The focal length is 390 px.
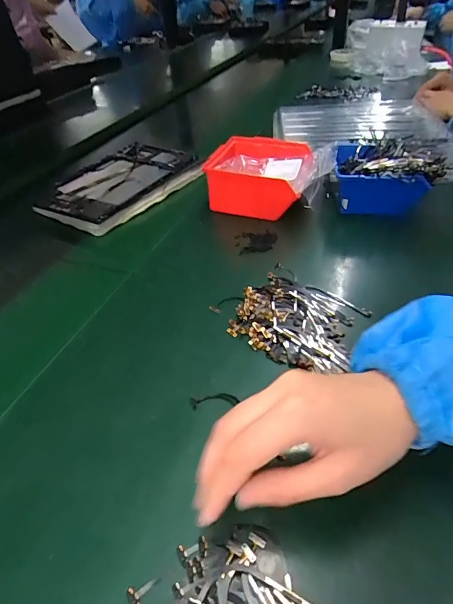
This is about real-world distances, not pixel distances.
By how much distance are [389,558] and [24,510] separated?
238 mm

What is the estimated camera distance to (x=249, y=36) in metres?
1.42

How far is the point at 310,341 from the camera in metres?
0.35

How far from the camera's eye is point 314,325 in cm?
36.5

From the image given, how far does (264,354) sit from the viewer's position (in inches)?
13.76

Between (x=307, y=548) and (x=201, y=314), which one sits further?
(x=201, y=314)

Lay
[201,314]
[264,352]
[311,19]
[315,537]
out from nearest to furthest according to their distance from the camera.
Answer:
[315,537] < [264,352] < [201,314] < [311,19]

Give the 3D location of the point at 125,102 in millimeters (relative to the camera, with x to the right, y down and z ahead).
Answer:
(-393, -784, 1492)

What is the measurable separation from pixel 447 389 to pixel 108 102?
5.215 feet

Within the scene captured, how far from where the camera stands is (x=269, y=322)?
1.209 ft

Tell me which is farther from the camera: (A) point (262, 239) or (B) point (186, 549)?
(A) point (262, 239)

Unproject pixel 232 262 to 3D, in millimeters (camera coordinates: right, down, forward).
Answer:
(7, -49, 466)

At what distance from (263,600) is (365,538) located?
2.75 inches

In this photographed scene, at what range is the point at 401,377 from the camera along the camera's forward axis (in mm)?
228

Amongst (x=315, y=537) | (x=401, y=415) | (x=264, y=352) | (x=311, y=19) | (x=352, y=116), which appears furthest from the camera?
(x=311, y=19)

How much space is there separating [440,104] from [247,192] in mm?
489

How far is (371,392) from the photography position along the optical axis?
0.22 meters

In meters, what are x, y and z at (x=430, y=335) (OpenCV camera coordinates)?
(0.129, 0.020, 0.242)

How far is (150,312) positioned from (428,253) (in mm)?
412

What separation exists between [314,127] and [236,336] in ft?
1.44

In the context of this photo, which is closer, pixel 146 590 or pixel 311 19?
pixel 146 590

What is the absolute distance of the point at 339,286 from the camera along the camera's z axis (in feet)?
1.34

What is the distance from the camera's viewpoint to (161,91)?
147.4cm
